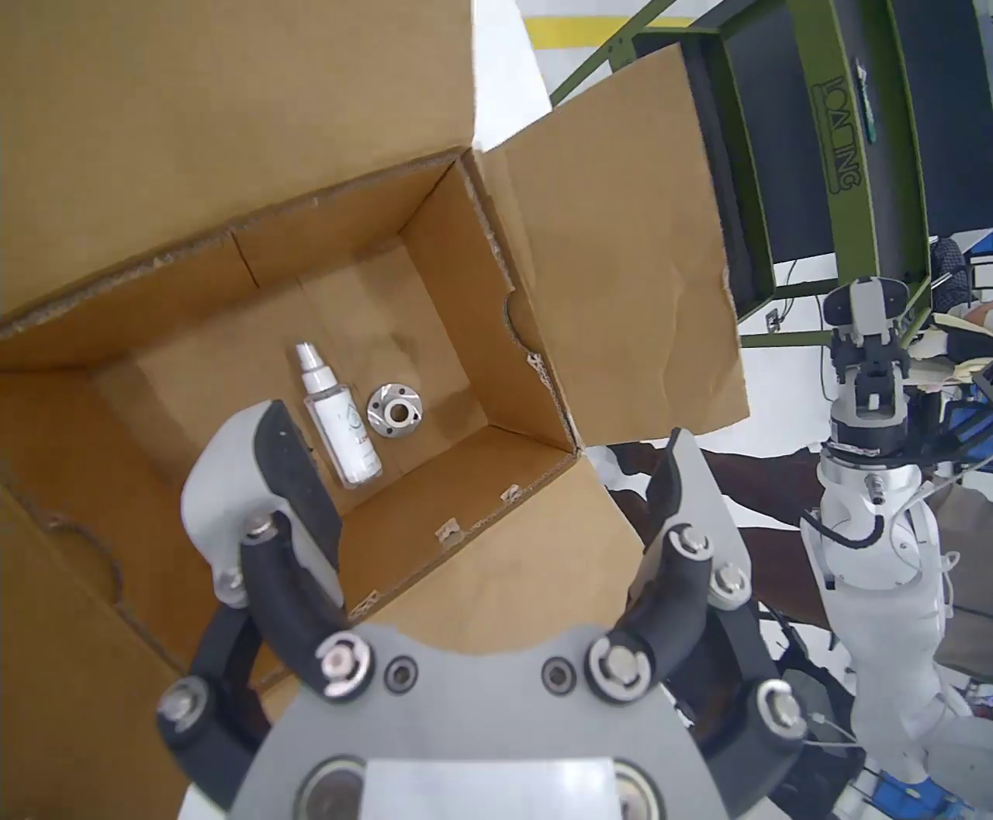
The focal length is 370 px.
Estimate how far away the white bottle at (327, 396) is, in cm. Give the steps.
Actual size ≈ 12.1 cm
Edge pixels: (302, 342), (366, 481)
Size in pixels = sqrt((366 - 302)^2 + (481 - 342)^2) = 153 px
Distance = focal length * actual size / size in pixels = 370 * 12.1 / 153 = 29.3 cm
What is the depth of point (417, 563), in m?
0.237
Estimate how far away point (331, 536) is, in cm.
10.6
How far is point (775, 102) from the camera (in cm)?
79.8
